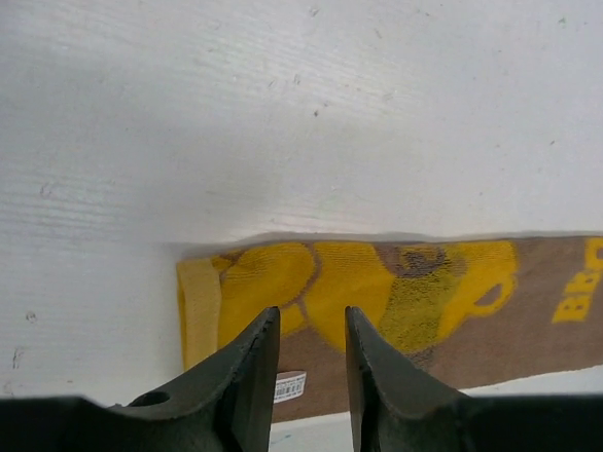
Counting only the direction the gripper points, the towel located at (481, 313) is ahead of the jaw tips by 7 centimeters.
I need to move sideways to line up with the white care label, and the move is 2 centimeters left.
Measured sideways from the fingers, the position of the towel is 11 centimeters right.
